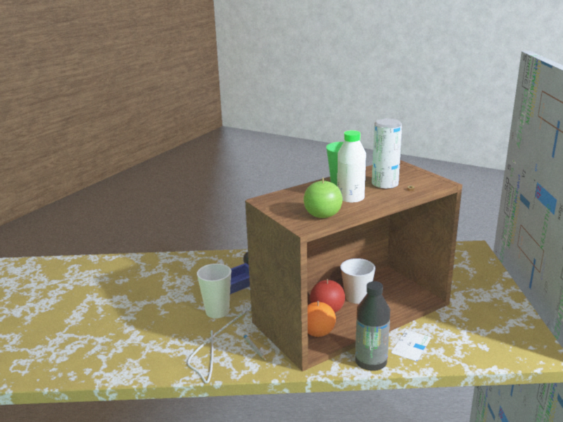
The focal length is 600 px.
Q: Based on this photo, what's the distance between the surface at (272,278) and the bottle at (351,167)? Use a full sentence.
A: Between the surface at (272,278) and the bottle at (351,167), the distance is 0.9 feet.
Q: how far apart the surface at (407,302) and the cup at (356,282)
Use a full sentence.
A: As the crow flies, the surface at (407,302) to the cup at (356,282) is 0.4 feet.
Q: The cup at (356,282) and the bottle at (351,167): which is further from the camera? Use a full sentence.
A: From the camera's viewpoint, the farther of the cup at (356,282) and the bottle at (351,167) is the cup.
Q: Quick one: depth of the surface at (302,378)? Use a full sentence.
A: The distance from the camera to the surface at (302,378) is 3.7 feet.
